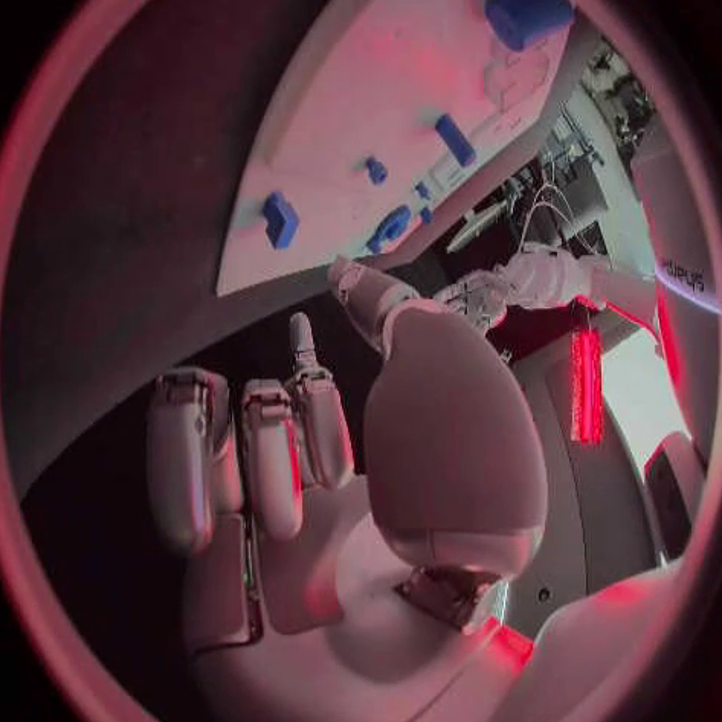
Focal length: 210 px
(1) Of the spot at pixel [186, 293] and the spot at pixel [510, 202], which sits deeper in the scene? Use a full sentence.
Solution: Comparing how far the spot at pixel [186, 293] and the spot at pixel [510, 202] are from the camera, the farther is the spot at pixel [510, 202].
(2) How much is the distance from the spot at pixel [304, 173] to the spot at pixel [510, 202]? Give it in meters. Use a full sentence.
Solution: The spot at pixel [304, 173] and the spot at pixel [510, 202] sit about 1.645 metres from each other.
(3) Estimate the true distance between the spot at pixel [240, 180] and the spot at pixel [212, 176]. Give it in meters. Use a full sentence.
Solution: From the spot at pixel [240, 180] to the spot at pixel [212, 176] it is 0.018 metres.
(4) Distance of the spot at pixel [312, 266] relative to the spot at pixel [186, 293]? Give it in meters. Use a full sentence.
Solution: Measured point to point, the spot at pixel [186, 293] and the spot at pixel [312, 266] are 0.153 metres apart.
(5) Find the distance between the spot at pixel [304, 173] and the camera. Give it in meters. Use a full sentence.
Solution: The picture puts the spot at pixel [304, 173] at a depth of 0.100 metres.
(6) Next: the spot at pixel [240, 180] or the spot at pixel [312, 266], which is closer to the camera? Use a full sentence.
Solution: The spot at pixel [240, 180] and the spot at pixel [312, 266] differ in depth, and the closer of them is the spot at pixel [240, 180].
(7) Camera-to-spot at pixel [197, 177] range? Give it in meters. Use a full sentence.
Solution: The spot at pixel [197, 177] lies at roughly 0.065 metres from the camera.
